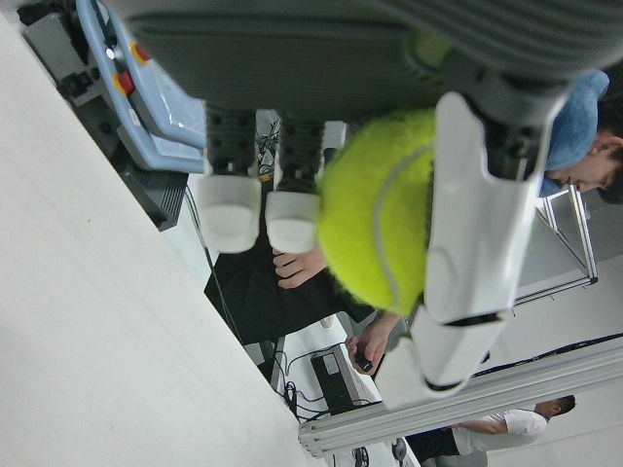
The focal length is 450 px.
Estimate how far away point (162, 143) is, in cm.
68.1
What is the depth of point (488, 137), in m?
0.074
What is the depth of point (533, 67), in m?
0.062
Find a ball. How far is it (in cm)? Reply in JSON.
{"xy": [377, 182], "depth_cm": 11.1}
